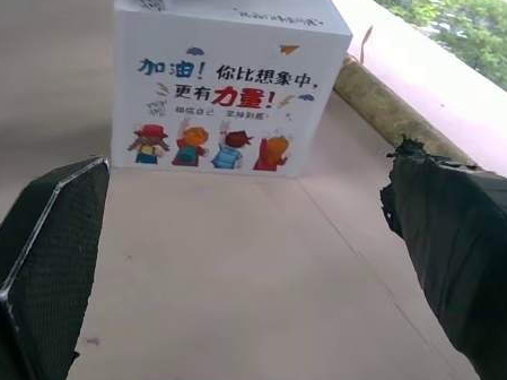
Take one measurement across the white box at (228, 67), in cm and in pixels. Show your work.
Real size ≈ 16.7 cm
Edge pixels: (116, 62), (337, 73)
Size in the image = √((337 − 116)² + (73 − 62)²) = 221 px
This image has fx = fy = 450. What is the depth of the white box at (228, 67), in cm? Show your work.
Distance from the camera = focal length × real size ÷ size in the image = 450 × 16.7 ÷ 221 = 34.0 cm
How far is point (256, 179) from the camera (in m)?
0.398
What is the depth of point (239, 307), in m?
0.301
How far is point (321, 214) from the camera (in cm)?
37.8
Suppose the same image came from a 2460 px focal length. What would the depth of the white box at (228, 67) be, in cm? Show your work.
Distance from the camera = focal length × real size ÷ size in the image = 2460 × 16.7 ÷ 221 = 185.9 cm
